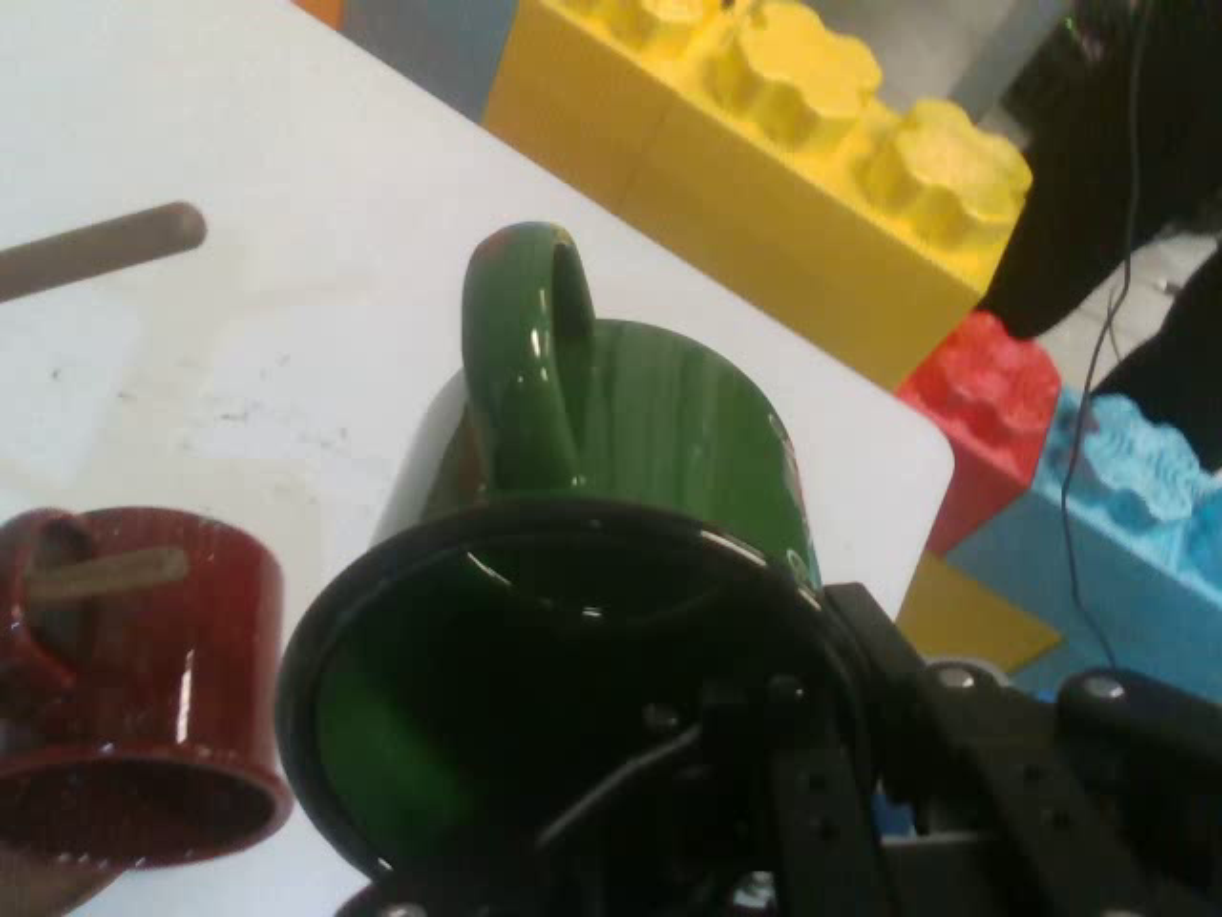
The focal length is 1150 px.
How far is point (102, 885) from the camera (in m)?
0.408
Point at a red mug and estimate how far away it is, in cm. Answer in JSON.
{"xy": [136, 669], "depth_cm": 33.7}
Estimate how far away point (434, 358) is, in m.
0.595
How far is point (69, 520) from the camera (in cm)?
34.8
